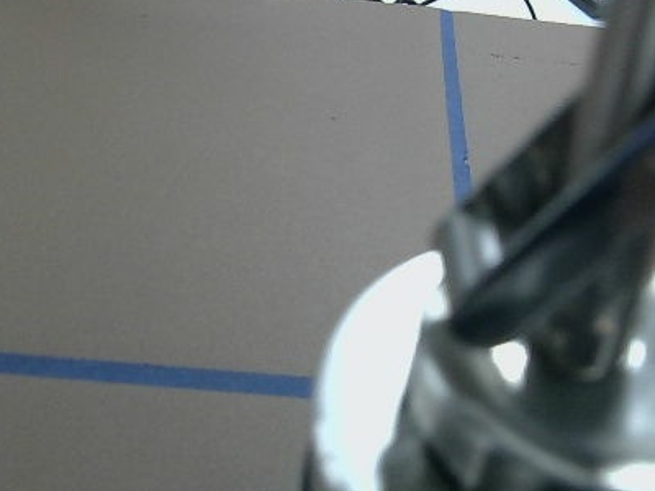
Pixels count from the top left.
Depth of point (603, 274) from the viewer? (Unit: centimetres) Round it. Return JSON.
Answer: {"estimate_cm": 12}
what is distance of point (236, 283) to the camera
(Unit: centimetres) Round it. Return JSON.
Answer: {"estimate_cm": 33}
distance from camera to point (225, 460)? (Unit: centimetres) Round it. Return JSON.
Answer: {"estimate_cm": 26}
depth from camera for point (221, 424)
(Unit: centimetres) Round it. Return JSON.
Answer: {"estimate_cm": 27}
